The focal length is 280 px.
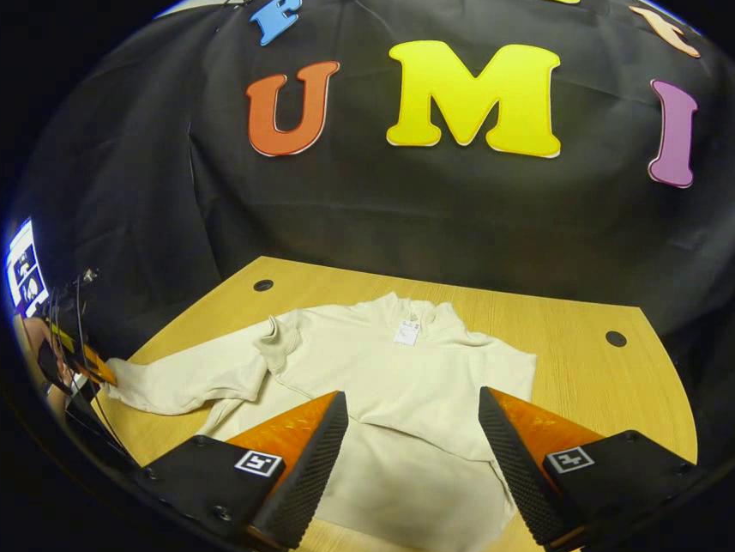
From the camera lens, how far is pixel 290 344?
1.558 ft

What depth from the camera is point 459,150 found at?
485 mm

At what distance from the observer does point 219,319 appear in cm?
57.8

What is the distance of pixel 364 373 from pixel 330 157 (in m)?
0.54

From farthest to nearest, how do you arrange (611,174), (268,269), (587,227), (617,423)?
(268,269) > (587,227) > (611,174) > (617,423)

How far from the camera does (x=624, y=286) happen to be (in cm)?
46.3

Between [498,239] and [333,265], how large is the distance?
0.45 metres

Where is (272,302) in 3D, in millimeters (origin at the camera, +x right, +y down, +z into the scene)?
(-232, 72, 637)

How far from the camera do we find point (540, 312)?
0.54m

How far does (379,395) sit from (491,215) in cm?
45.7

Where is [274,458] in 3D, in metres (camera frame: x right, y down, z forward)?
(-0.039, 0.077, 0.077)

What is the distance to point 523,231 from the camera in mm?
519

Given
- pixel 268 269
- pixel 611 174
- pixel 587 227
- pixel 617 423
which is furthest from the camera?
pixel 268 269

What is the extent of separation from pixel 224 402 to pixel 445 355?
1.248 feet

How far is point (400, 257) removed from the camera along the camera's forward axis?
68.2cm

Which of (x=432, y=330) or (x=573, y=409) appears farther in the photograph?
(x=432, y=330)

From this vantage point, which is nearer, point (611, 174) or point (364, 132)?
point (611, 174)

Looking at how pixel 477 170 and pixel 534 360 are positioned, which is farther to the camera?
pixel 477 170

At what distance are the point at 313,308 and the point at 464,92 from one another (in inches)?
23.92

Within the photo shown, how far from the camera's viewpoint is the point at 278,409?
351 millimetres

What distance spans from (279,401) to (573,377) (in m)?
0.49

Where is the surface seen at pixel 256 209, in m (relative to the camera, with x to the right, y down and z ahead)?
(-0.355, -0.230, 0.789)

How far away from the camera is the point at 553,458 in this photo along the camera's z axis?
0.06 metres
